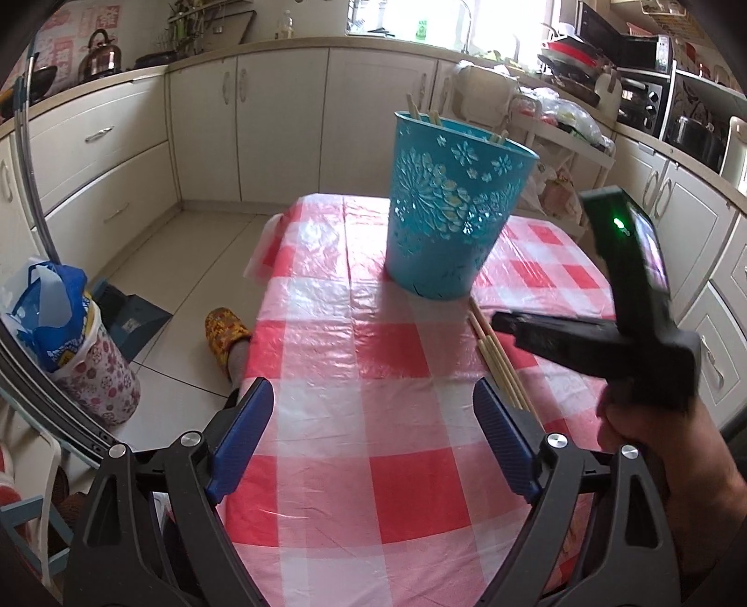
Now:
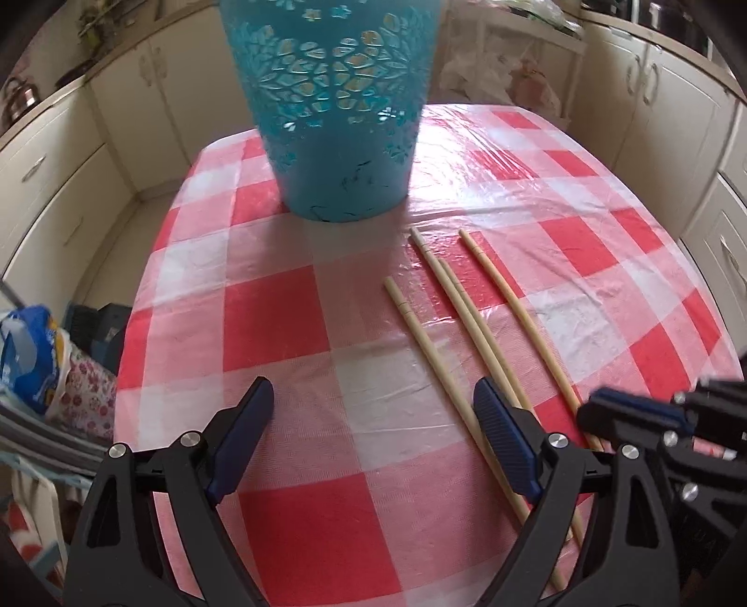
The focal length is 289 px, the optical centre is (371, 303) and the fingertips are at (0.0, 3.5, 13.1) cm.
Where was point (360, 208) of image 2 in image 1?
[446, 292]
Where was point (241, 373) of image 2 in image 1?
[373, 382]
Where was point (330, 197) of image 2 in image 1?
[431, 281]
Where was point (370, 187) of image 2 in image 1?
[458, 281]
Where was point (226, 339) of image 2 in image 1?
[359, 359]
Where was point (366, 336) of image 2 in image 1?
[451, 372]
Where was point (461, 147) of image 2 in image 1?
[506, 256]
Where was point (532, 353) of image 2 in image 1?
[541, 397]
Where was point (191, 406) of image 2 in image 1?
[333, 398]
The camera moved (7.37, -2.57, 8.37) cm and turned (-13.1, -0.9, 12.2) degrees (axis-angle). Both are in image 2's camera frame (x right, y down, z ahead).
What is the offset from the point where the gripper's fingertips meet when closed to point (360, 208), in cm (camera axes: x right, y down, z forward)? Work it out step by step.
Same point in image 1: (446, 292)
Lens distortion: small
Without the rotation = (446, 292) rotated by (13.1, 0.9, -12.2) degrees = (443, 207)
Parallax in x = 443 - 360 = 83 px
Pixels from centre = 443 - 371 = 72 px
Depth = (focal length × move right - pixels from centre × move ahead) / parallax = (289 × 7.37 - 72 × 8.37) / 83 = (2129.93 - 602.64) / 83 = 1527.29 / 83 = 18.4 cm
Right of the camera ≈ -0.7 cm
Down from the camera ≈ -6.3 cm
From the fingertips = (right, down, depth) - fingertips = (-0.7, -6.3, 18.4) - (0.0, 3.5, 13.1) = (-0.7, -9.8, 5.3) cm
Between the fingers? no
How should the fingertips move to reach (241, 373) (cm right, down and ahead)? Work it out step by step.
Same point in image 1: (373, 382)
Lens distortion: too large to triangulate
Depth by eye ≈ 12.5 cm
Right of the camera ≈ -6.2 cm
Down from the camera ≈ 3.3 cm
From the fingertips = (right, down, depth) - fingertips = (-6.2, 3.3, 12.5) - (0.0, 3.5, 13.1) = (-6.2, -0.2, -0.6) cm
Between the fingers? no
